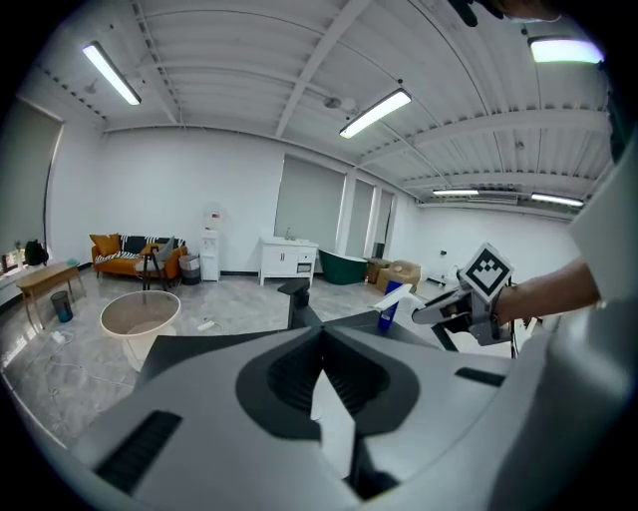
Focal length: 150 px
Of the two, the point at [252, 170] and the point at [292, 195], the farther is the point at [292, 195].
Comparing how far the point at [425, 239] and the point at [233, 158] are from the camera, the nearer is the point at [233, 158].
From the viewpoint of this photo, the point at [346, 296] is 8.4 ft away.
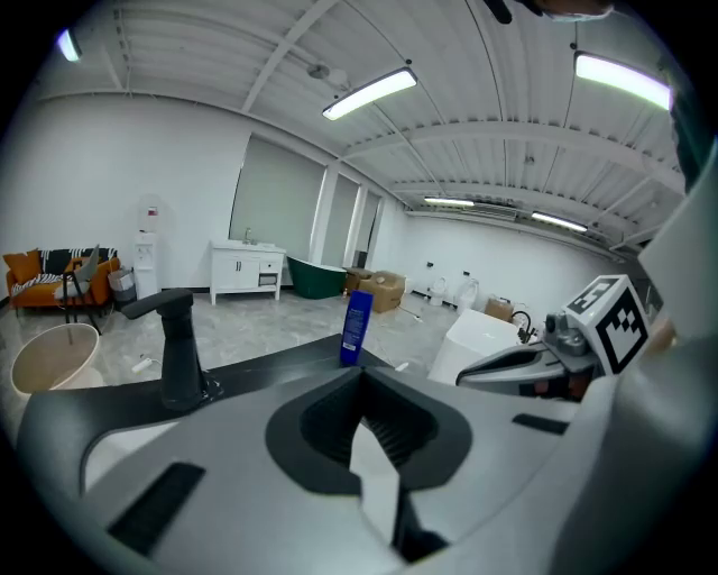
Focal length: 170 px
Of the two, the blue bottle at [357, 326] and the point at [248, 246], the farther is the point at [248, 246].
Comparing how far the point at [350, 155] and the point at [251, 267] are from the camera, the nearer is the point at [251, 267].
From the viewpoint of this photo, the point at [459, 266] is 14.2 ft away.
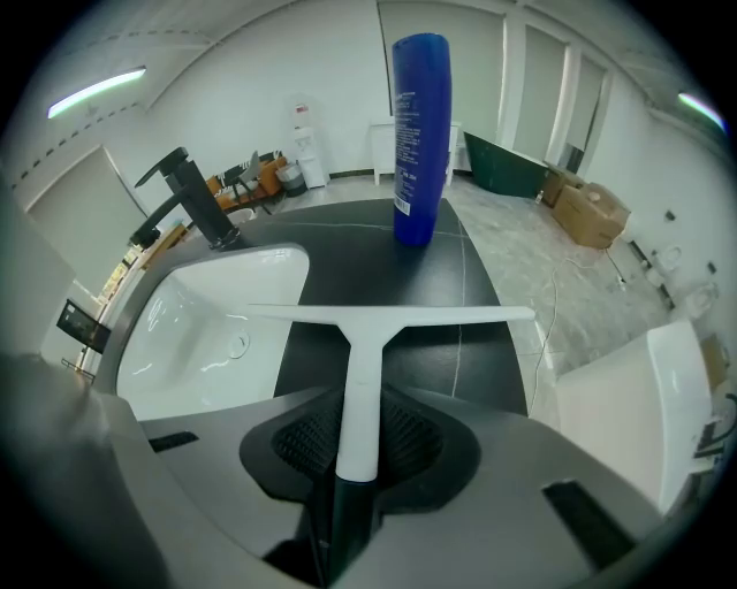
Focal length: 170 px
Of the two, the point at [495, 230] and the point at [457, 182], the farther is the point at [457, 182].
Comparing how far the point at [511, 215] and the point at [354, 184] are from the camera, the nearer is the point at [511, 215].
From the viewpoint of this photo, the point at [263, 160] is 6.7 ft away.
